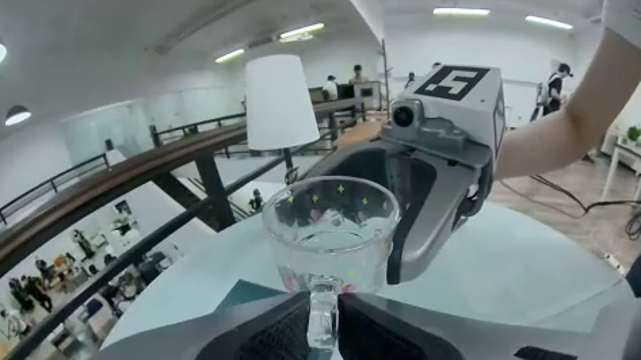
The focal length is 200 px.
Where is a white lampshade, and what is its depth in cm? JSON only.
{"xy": [281, 103], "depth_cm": 36.3}
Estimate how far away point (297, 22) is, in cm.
439.5
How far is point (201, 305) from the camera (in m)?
0.311
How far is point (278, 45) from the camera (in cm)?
522.1
